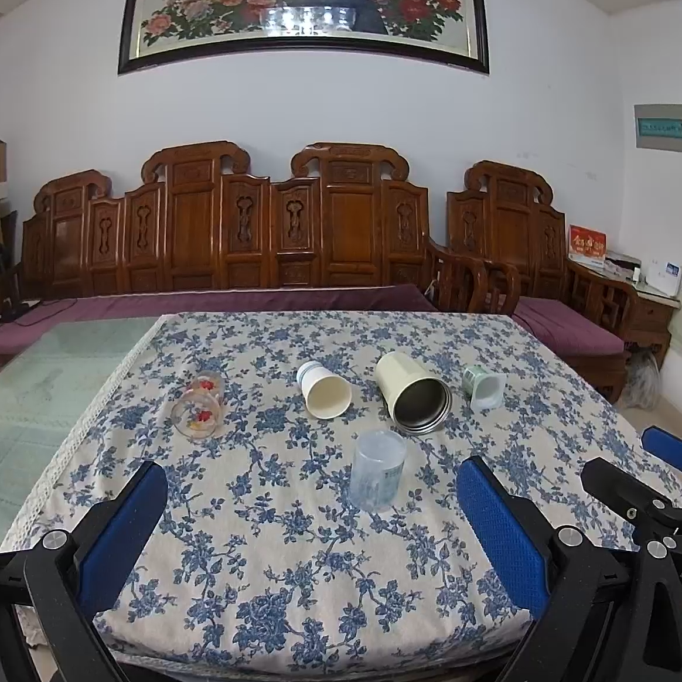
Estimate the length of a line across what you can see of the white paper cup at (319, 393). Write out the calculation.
Real size ≈ 6.7 cm
Endpoints: (308, 411), (333, 373)
Apparent size = √((333 - 308)² + (411 - 373)²) = 45 px
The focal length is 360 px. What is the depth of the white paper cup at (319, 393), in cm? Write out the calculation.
Depth = focal length · real size / apparent size = 360 · 6.7 / 45 = 53.6 cm
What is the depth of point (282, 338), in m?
0.799
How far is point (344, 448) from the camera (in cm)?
48.3
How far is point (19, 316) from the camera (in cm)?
130.4
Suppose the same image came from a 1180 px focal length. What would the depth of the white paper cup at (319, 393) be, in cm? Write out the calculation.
Depth = focal length · real size / apparent size = 1180 · 6.7 / 45 = 175.7 cm
